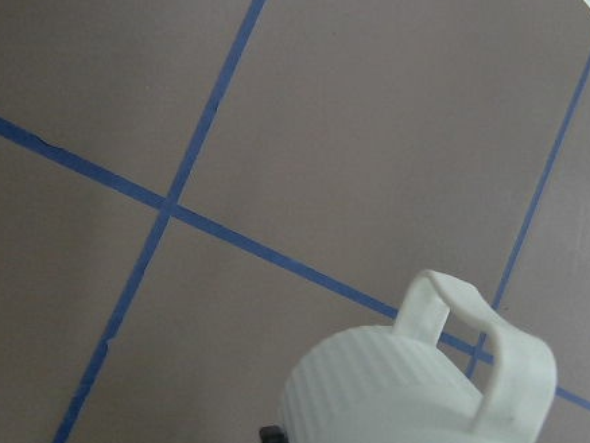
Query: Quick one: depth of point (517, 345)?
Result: 7.1in.
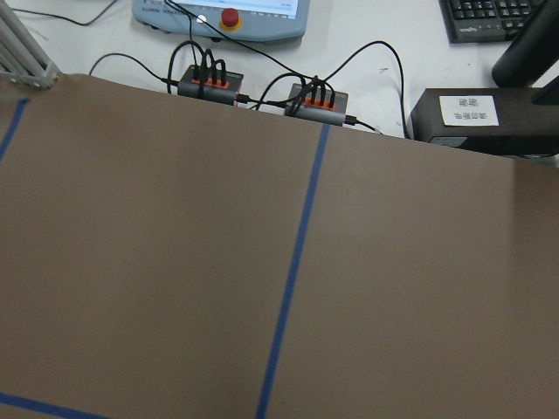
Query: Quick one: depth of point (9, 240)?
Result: 18.9in.
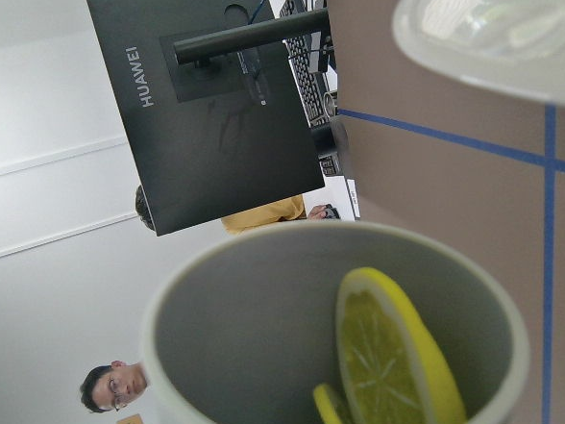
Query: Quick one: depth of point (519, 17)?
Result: 13.6in.
